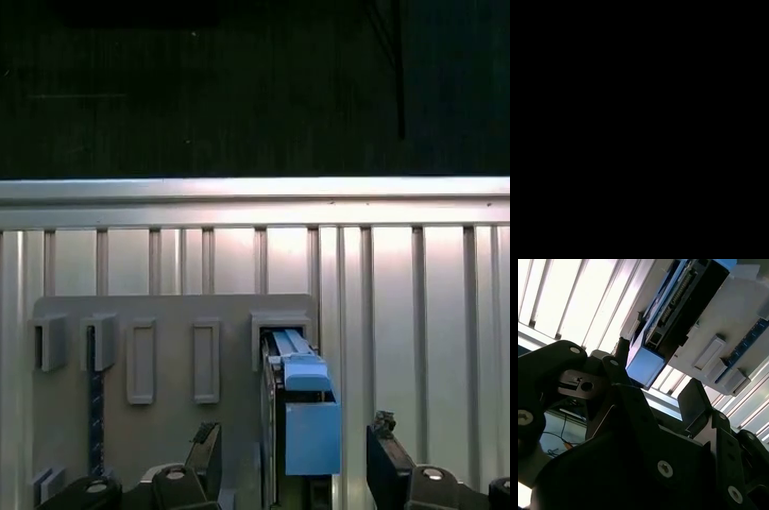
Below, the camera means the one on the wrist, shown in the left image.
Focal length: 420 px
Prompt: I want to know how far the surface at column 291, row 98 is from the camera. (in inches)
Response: 44.8 inches

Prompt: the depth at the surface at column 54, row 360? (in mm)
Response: 290 millimeters

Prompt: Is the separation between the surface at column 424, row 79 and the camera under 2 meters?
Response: yes

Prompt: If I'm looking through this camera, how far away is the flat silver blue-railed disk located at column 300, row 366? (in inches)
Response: 6.2 inches

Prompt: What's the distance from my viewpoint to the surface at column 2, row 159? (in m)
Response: 1.140 meters

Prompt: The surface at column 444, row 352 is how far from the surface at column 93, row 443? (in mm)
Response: 260 millimeters

